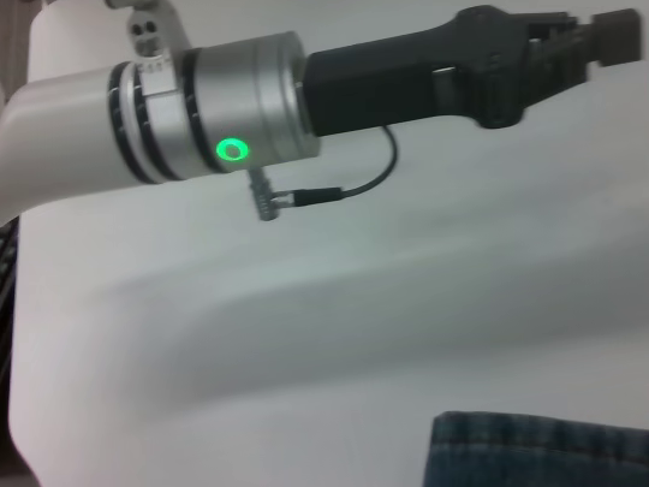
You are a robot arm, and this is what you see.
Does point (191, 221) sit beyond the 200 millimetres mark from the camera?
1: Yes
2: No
1: Yes
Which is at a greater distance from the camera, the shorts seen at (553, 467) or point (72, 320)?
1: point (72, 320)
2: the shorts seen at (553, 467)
1: point (72, 320)
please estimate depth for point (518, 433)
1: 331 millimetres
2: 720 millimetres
1: 331 millimetres
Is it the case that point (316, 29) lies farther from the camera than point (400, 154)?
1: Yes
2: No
1: Yes
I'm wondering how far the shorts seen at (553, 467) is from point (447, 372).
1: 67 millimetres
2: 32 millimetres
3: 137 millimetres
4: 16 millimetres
1: 67 millimetres
